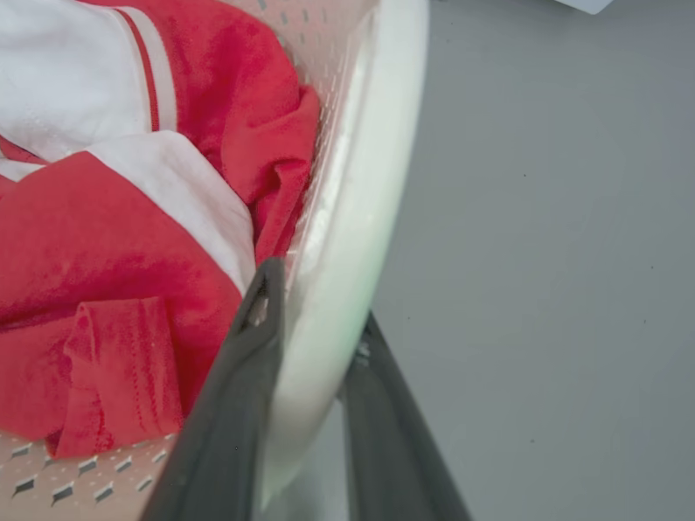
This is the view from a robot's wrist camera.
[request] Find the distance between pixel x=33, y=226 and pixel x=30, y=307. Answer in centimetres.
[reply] Roughly 3 cm.
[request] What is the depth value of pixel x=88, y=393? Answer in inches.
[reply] Close to 5 in.
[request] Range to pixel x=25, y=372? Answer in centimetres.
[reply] Roughly 14 cm.
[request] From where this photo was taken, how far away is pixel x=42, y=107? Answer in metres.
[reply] 0.17 m or so.
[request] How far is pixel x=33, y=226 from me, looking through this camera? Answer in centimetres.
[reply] About 14 cm from the camera.
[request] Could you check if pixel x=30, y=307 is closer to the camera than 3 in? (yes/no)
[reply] no
